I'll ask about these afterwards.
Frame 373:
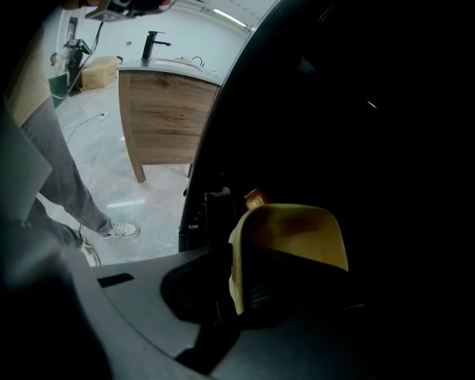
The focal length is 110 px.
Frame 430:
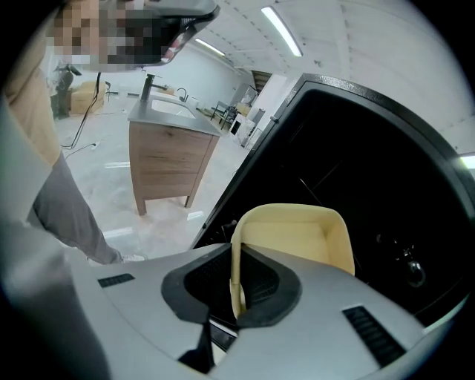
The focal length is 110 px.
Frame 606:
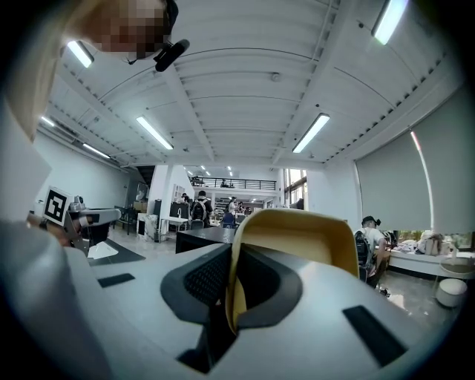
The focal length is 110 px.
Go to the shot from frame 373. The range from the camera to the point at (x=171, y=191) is 0.845 m.
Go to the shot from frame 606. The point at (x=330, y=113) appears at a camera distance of 1.445 m.
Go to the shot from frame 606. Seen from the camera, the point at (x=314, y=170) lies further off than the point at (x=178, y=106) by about 1.637 m.
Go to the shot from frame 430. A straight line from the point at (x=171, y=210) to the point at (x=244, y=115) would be 4.116 m long.
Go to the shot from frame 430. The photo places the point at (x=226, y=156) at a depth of 2.433 m.
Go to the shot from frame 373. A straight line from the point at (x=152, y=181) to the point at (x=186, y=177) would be 0.299 m long.
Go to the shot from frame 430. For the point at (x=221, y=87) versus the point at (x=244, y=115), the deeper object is the point at (x=221, y=87).
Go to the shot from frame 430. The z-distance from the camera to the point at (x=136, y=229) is 0.685 m.
